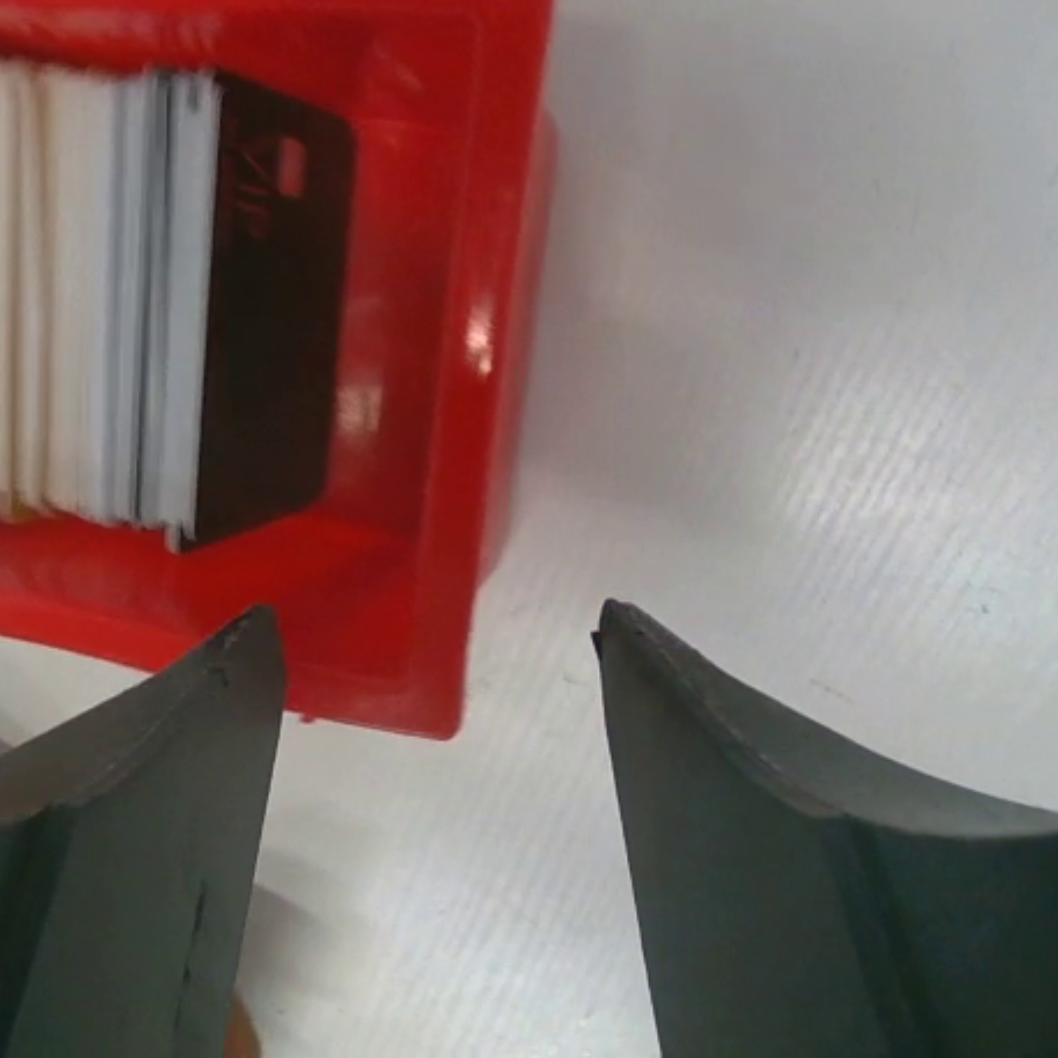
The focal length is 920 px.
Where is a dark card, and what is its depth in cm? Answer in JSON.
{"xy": [272, 295], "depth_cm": 18.6}
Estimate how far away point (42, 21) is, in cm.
15.8
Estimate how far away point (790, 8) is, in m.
0.184
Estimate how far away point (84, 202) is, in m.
0.167
